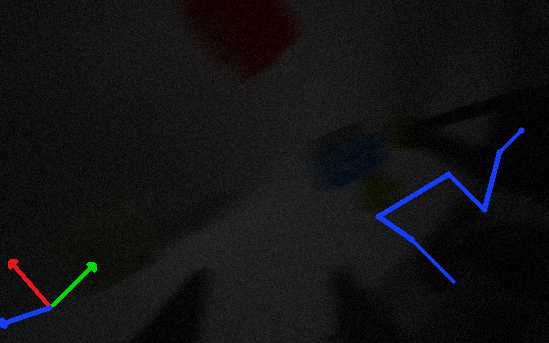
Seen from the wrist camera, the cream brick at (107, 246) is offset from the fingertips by 7.6 centimeters to the left.
